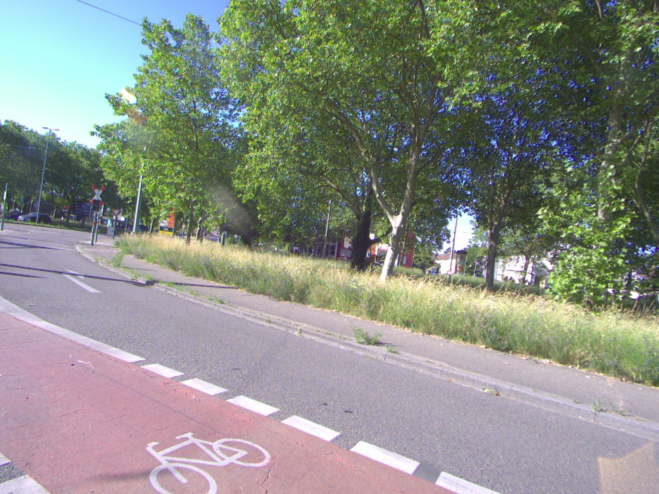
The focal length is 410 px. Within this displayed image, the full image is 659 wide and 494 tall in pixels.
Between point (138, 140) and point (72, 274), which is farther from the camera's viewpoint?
point (138, 140)

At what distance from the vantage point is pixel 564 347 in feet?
25.3

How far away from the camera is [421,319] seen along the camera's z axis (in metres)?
9.26

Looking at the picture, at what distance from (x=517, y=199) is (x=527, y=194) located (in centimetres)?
366

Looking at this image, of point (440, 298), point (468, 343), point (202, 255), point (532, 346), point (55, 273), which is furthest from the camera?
point (202, 255)

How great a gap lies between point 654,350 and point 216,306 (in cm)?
879

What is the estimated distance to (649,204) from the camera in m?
21.5

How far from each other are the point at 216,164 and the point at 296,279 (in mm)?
15505

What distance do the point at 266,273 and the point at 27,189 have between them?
247 ft

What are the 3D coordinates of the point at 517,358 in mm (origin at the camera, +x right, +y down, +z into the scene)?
(3549, 2033, 7708)

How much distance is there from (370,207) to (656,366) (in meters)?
25.3

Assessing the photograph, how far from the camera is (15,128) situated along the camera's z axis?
225ft

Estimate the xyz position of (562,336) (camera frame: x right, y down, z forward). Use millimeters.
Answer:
(4466, 1655, 7877)

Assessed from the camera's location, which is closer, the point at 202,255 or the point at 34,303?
the point at 34,303

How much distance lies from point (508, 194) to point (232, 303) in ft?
81.5

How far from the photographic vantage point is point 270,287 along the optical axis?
1256 cm

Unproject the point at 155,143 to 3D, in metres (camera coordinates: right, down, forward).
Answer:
(-10.17, -5.80, 23.71)

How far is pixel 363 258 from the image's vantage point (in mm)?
31238

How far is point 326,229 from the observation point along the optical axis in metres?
58.0

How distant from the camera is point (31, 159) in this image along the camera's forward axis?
227 feet

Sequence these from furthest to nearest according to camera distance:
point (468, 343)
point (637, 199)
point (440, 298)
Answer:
point (637, 199)
point (440, 298)
point (468, 343)

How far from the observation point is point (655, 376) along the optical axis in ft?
21.8

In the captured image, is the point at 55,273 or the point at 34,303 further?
the point at 55,273
